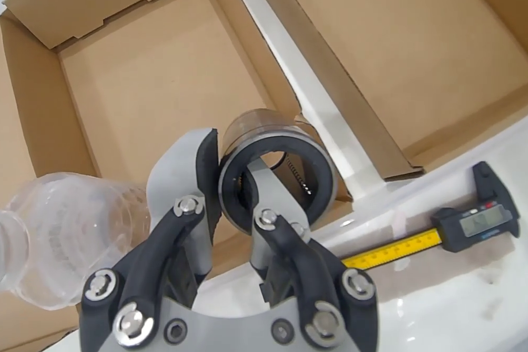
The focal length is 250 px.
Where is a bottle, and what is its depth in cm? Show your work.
Pixel: (67, 225)
Endpoints: (34, 180), (34, 304)
Apparent size = 304 - 180 = 124 px
Real size ~ 5.5 cm
Depth = focal length * real size / apparent size = 250 * 5.5 / 124 = 11.1 cm
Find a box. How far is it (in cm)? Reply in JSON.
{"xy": [436, 1], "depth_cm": 25.5}
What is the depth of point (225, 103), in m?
0.263
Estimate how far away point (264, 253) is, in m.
0.091
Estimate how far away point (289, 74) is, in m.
0.263
